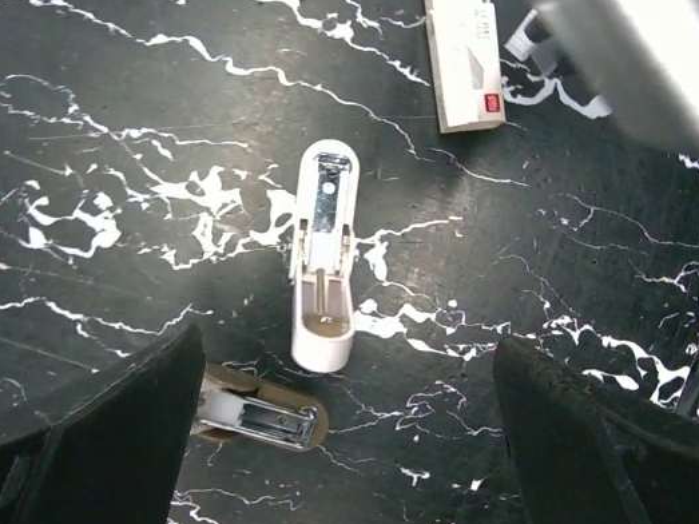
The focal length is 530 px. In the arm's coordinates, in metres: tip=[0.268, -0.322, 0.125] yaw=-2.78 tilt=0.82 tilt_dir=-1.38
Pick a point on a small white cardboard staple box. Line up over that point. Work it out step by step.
Small white cardboard staple box: pixel (460, 11)
Where the gripper would land: (327, 323)
Offset right in the picture ≈ 0.066 m
Offset up in the picture ≈ 0.134 m
Picture right, in the arm's axes = (cos(yaw), sin(yaw)) = (cos(-2.78), sin(-2.78)) = (-0.935, -0.354)
Picture up, in the arm's axes = (-sin(yaw), cos(yaw)) = (0.354, -0.935)
Move = offset right × picture right + offset up × picture up = 0.066 × (-0.935, -0.354) + 0.134 × (0.354, -0.935) = (-0.014, -0.149) m
Target = tip + move = (0.268, -0.322) + (-0.014, -0.149) = (0.254, -0.471) m
Length of the move = √((-0.014)² + (-0.149)²) = 0.150 m
Lined up before moving (within 0.02 m)? 0.150 ≥ 0.02, so no
